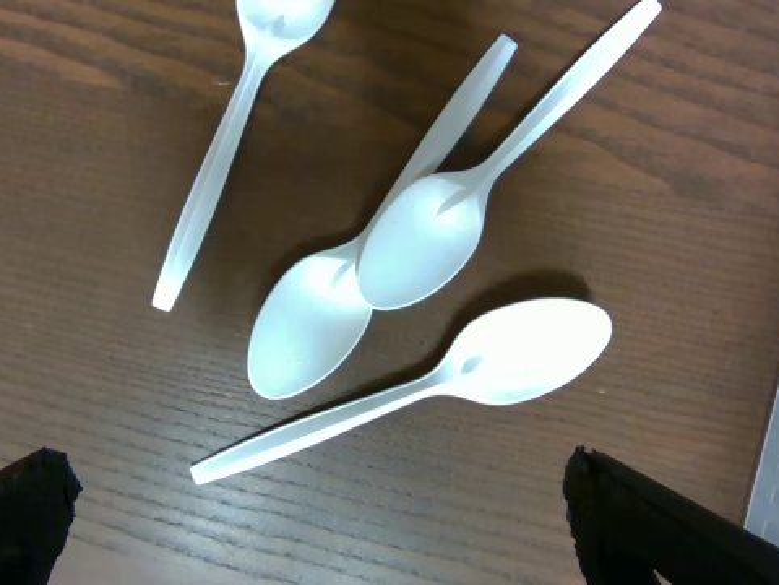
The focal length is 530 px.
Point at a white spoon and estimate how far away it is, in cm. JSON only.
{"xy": [528, 346], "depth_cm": 19.6}
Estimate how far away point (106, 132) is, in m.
0.205
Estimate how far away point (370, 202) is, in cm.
20.7
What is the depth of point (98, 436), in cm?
20.7
